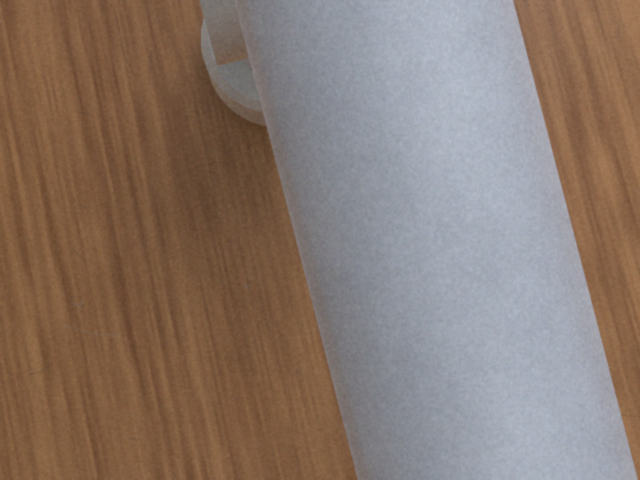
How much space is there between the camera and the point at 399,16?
0.17 meters

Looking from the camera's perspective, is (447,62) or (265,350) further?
(265,350)

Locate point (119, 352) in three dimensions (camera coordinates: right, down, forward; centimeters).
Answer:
(-10.1, 5.7, 56.2)

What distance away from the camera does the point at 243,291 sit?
56.7 cm

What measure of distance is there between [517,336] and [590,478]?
25 mm

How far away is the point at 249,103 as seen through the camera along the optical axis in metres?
0.55

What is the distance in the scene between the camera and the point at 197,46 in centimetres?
58.7

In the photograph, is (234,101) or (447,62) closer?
(447,62)

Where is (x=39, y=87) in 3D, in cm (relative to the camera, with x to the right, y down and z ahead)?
(-14.7, -8.0, 58.4)

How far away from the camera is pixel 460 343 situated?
168 mm

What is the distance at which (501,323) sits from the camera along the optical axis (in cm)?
16.8

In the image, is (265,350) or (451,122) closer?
(451,122)

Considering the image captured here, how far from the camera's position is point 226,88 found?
549mm

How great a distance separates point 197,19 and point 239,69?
58mm

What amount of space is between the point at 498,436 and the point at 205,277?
0.41m

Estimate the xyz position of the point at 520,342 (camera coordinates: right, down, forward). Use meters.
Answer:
(0.030, 0.015, 0.168)

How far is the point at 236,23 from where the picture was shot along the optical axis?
459mm

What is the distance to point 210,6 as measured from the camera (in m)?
0.45

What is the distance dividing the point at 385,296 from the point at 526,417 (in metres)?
0.03

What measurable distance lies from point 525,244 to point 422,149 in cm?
2.2
